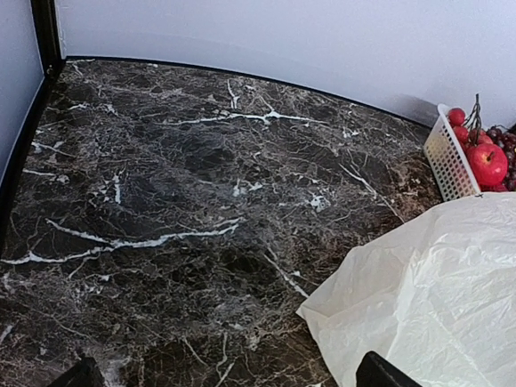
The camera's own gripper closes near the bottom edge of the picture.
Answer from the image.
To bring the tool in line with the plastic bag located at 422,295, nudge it right.
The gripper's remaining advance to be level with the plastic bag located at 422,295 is 0.132 meters.
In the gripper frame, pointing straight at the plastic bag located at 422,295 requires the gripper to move down.
